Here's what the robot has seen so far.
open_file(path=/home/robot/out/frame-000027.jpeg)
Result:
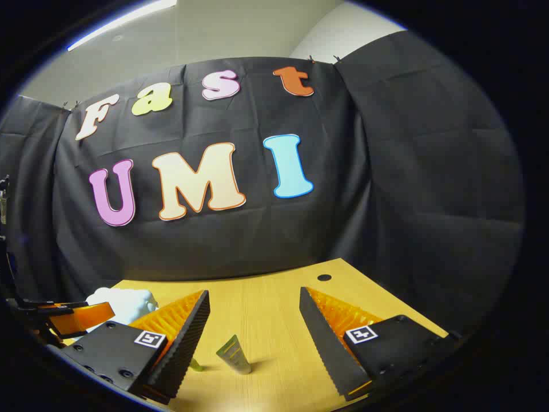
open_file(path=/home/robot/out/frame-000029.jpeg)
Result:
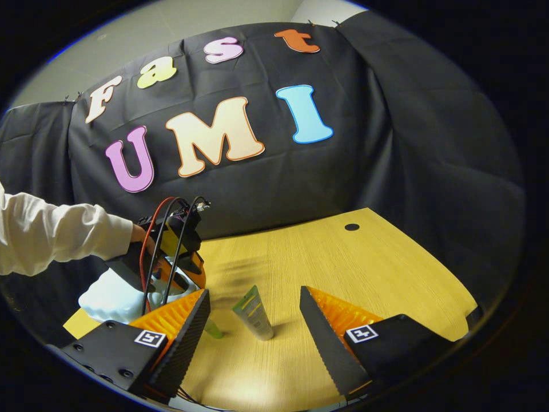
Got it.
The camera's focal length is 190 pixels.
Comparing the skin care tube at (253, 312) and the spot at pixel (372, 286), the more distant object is the spot at pixel (372, 286).
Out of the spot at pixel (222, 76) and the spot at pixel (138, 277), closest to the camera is the spot at pixel (138, 277).
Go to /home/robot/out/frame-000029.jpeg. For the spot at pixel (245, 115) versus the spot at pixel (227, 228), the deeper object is the spot at pixel (227, 228).
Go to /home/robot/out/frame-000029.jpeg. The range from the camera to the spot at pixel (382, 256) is 438 millimetres.
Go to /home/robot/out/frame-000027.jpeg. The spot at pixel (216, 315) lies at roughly 457 millimetres from the camera.
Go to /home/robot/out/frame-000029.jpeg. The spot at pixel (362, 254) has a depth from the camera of 476 millimetres.
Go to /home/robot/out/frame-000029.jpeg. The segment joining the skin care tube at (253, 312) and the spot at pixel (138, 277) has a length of 177 millimetres.
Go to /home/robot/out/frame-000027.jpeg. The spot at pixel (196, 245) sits 663 millimetres from the camera.
